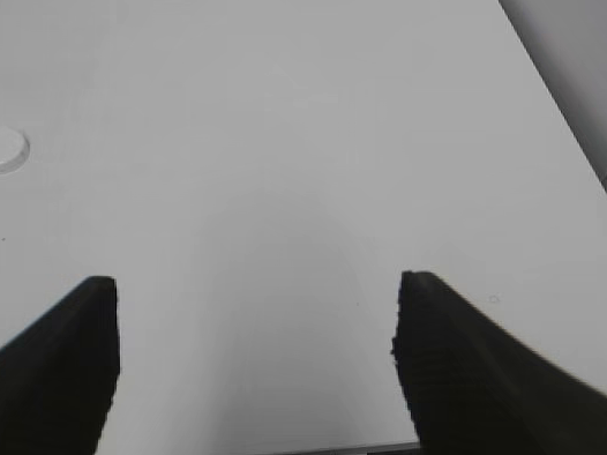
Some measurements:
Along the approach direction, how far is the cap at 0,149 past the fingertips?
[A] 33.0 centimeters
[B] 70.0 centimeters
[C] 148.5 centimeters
[A] 33.0 centimeters
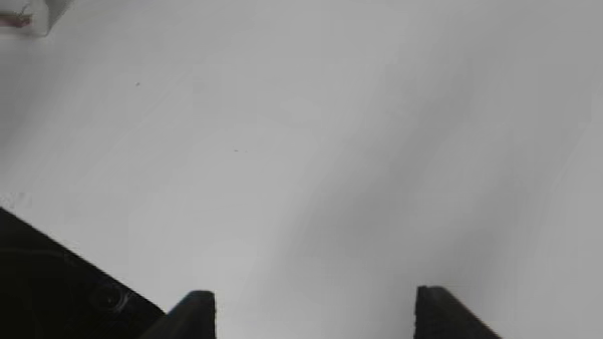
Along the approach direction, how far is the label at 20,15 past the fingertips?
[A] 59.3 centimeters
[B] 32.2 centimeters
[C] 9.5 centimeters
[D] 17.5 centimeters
[B] 32.2 centimeters
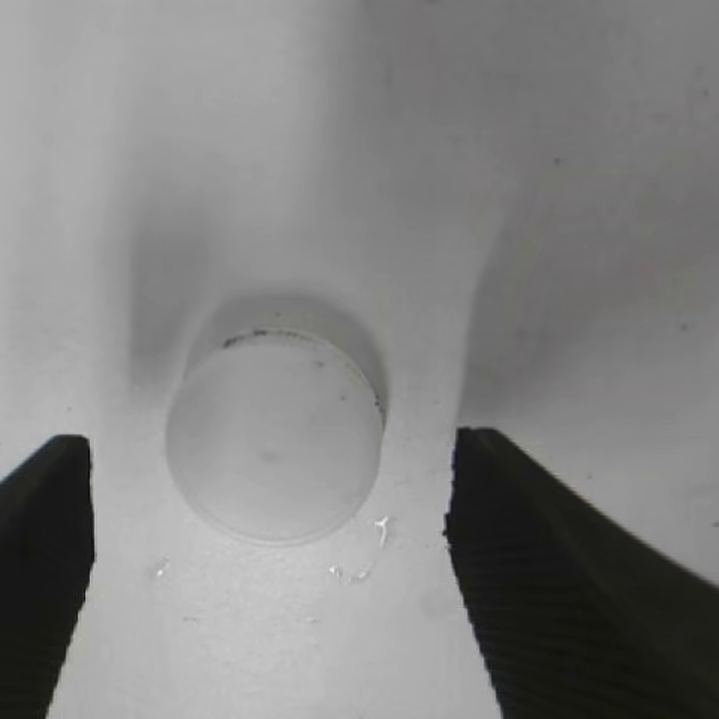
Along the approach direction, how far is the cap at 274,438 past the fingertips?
2.4 centimeters
